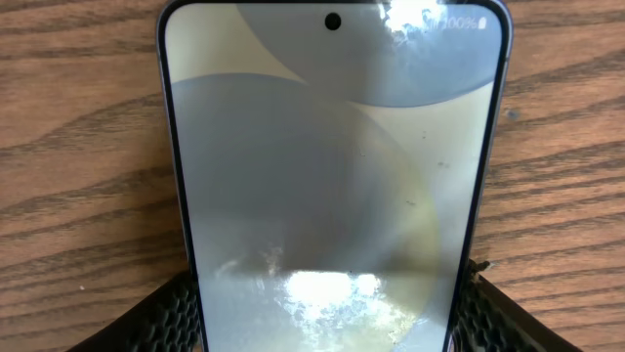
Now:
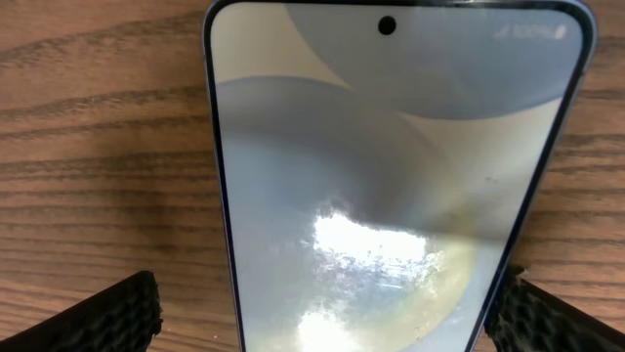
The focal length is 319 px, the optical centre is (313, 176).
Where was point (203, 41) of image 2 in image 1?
moved
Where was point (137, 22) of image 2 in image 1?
out of view
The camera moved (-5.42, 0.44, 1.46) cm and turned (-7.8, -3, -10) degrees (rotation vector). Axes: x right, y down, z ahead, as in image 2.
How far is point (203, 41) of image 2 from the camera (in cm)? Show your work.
Match in image 1: it moved, so can't triangulate
Depth ≈ 7.4 cm
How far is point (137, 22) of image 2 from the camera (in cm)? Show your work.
Match in image 1: out of view, so can't triangulate
Depth ≈ 7.4 cm
